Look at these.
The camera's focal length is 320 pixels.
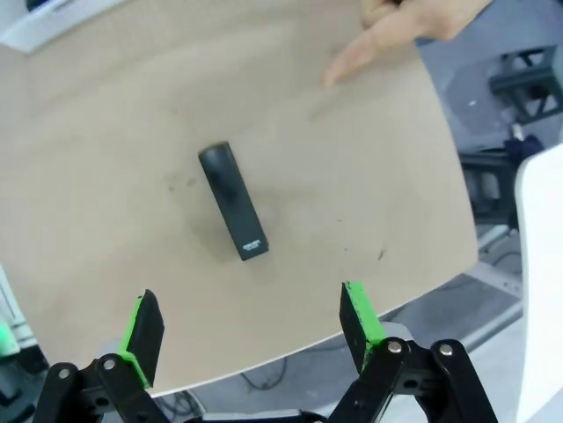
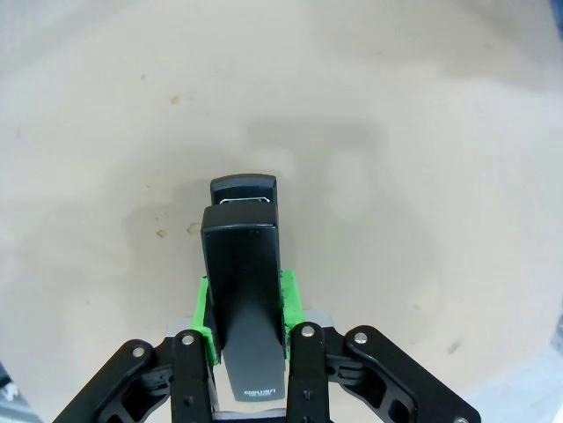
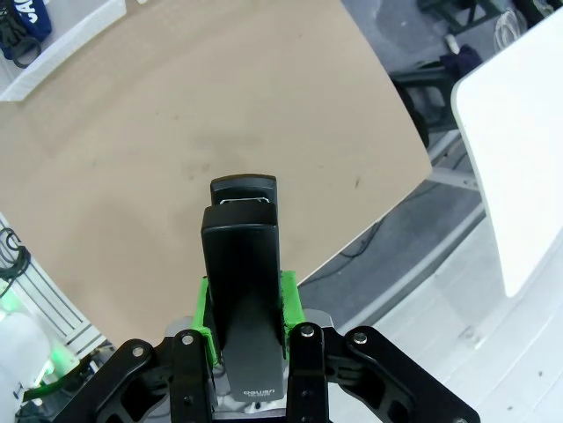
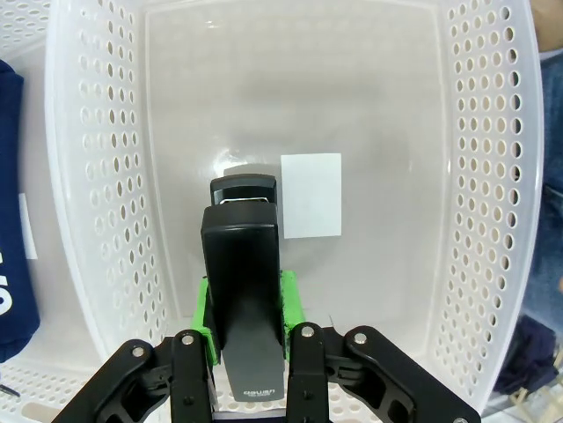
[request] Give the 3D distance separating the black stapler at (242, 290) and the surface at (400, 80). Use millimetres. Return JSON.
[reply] {"value_mm": 149}
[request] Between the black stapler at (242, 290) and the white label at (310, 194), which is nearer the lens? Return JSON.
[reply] {"value": "black stapler"}
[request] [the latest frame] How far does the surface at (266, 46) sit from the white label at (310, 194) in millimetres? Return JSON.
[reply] {"value_mm": 90}
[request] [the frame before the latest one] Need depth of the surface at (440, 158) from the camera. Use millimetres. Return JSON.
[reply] {"value_mm": 1594}
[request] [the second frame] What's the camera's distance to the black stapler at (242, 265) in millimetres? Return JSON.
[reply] {"value_mm": 117}
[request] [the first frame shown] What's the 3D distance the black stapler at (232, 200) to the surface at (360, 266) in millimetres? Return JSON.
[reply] {"value_mm": 167}
